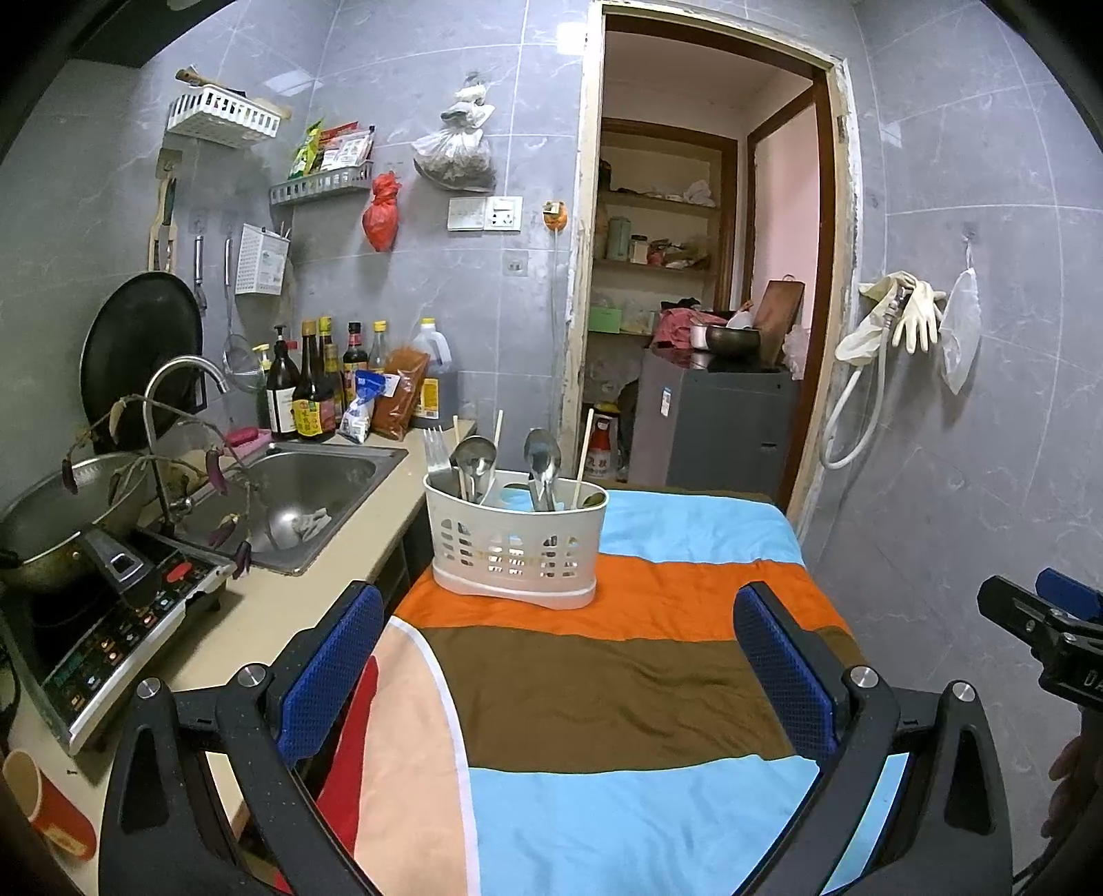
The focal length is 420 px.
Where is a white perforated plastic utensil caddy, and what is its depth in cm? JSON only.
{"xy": [513, 544], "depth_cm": 41.1}
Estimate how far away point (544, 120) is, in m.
0.749
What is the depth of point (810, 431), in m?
1.060
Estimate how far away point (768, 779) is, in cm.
23.4
